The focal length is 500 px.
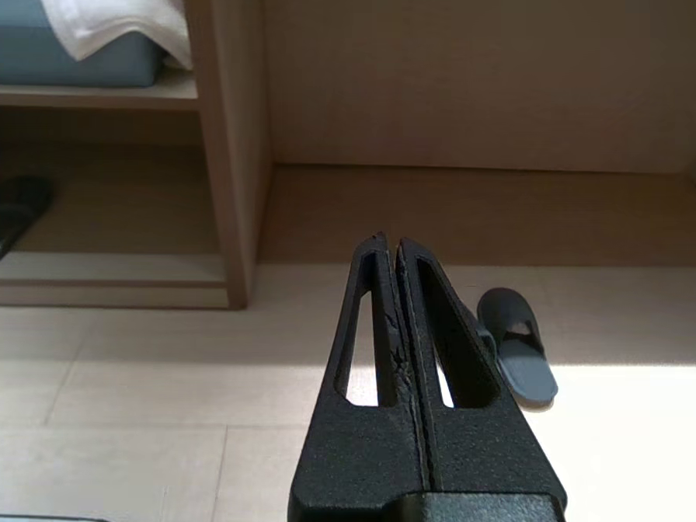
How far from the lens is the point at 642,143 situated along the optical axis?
1328mm

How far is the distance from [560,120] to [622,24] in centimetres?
24.8

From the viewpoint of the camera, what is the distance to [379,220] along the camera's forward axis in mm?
1192

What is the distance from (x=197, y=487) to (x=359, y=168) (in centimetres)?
89.7

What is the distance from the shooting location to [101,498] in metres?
0.70

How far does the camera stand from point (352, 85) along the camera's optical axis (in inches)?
48.18

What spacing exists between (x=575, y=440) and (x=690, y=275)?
0.56 meters

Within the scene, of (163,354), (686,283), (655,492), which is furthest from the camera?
(686,283)

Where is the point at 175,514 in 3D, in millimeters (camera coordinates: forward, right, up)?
(694, -243, -356)

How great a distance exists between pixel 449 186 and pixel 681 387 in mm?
692

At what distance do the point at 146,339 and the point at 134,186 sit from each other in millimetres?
397

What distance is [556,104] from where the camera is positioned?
1259mm

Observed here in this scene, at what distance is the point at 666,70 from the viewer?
1.20 metres

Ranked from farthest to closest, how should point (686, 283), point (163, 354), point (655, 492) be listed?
point (686, 283), point (163, 354), point (655, 492)

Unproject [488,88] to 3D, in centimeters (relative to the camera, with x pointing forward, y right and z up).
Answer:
(123.1, 34.7, 42.5)

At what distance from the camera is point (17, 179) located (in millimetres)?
1085

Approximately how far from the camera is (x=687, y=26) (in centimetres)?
113.6

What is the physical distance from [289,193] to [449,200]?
1.330 ft

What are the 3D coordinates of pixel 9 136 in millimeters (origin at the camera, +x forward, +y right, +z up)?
(1253, -848, 312)

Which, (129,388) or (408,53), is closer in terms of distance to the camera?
(129,388)

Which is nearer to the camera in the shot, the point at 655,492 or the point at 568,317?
the point at 655,492

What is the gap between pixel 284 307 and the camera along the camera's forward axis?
987 millimetres

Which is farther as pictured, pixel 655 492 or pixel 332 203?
pixel 332 203
